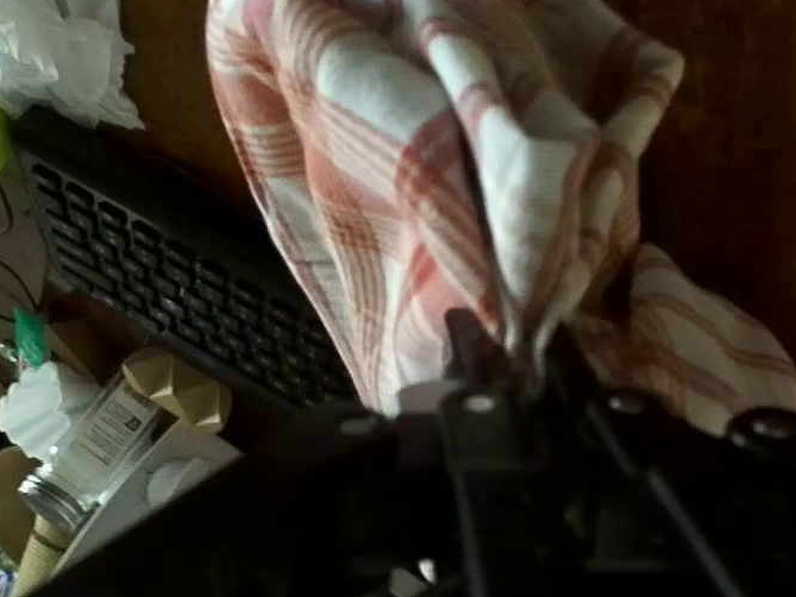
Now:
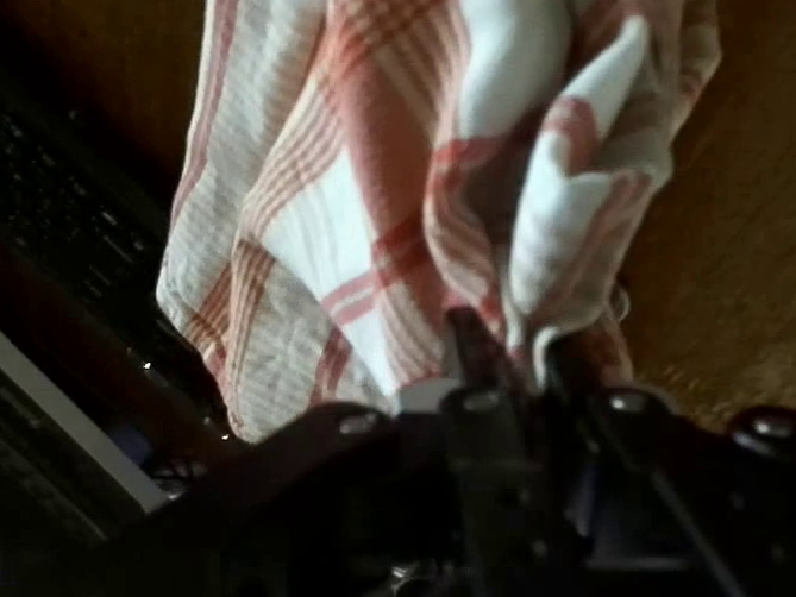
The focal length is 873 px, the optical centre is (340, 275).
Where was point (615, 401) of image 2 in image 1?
on the gripper
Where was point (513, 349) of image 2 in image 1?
moved
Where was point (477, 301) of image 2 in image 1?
moved
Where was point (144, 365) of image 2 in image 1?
hidden
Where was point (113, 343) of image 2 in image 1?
hidden
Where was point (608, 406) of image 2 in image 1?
on the gripper
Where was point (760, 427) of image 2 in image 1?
on the gripper
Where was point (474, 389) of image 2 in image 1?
on the gripper
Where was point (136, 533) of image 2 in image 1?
on the gripper
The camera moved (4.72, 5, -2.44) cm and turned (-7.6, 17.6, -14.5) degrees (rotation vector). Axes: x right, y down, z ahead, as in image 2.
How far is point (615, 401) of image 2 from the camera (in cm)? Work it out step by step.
In image 1: it moves with the camera, so can't triangulate
Depth by eye ≈ 12.9 cm
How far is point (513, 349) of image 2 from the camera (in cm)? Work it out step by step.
In image 1: it moved, so can't triangulate
Depth by eye ≈ 15.8 cm
